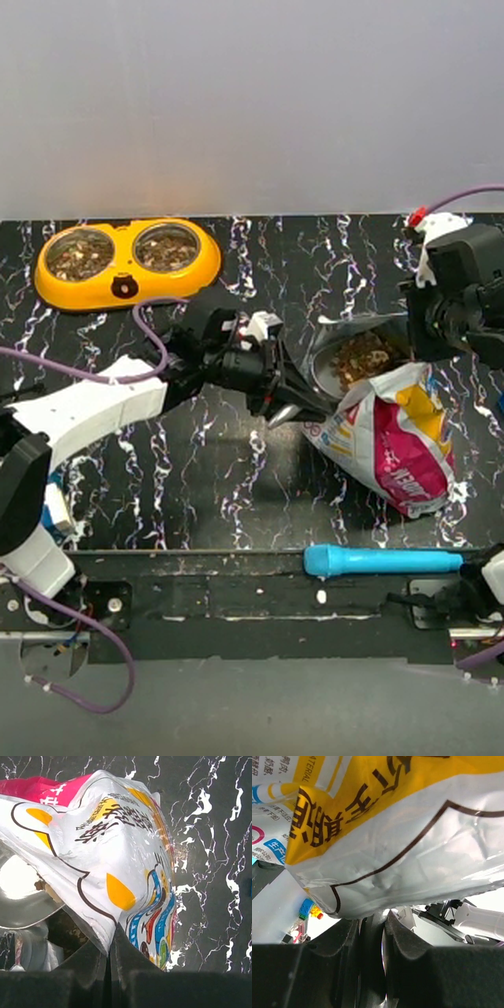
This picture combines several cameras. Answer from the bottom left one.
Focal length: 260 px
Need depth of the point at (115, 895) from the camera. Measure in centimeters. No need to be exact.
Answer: 14 cm.
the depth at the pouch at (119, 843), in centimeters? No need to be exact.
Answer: Maybe 16 cm.
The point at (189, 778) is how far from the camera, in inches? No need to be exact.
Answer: Approximately 17 in.
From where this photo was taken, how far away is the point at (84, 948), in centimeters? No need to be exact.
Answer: I'd say 10 cm.
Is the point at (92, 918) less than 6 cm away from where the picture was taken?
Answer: nope
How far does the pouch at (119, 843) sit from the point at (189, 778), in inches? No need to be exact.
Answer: 13 in or so.
